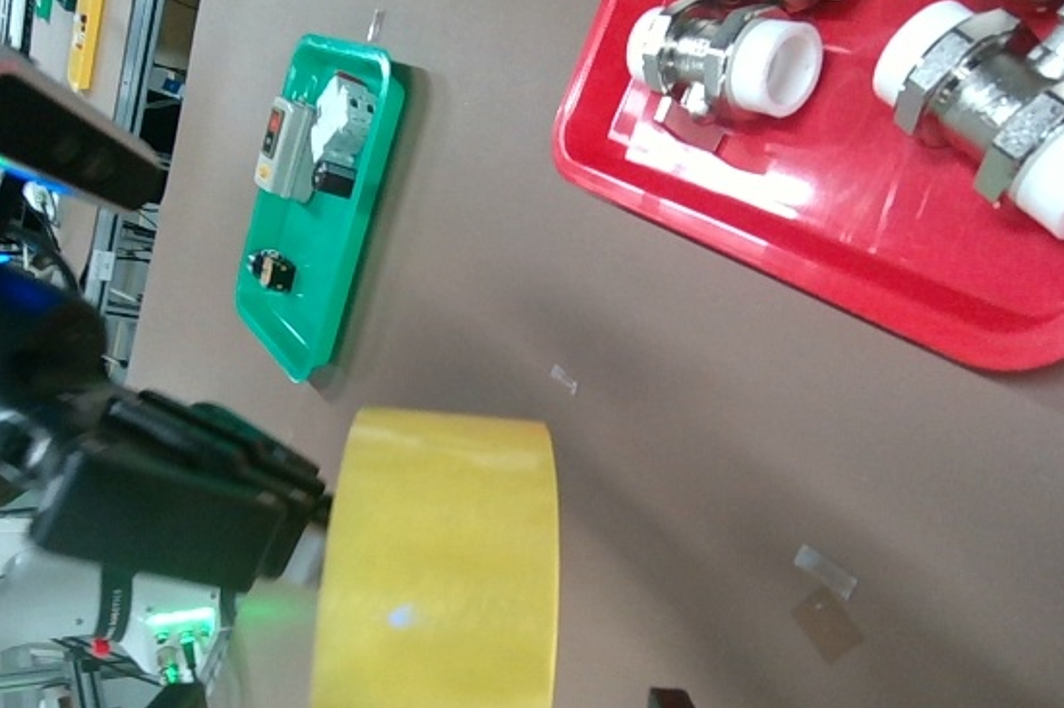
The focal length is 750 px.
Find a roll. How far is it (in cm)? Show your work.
Location: (434, 614)
Endpoints: (316, 619), (555, 637)
Size in the image = √((555 − 316)² + (637 − 619)²) = 240 px
Physical size ≈ 4.7 cm
Depth = focal length × physical size / size in the image = 750 × 4.7 / 240 = 14.7 cm
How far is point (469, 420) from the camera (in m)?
0.175
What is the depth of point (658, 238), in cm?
44.6
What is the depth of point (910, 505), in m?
0.325
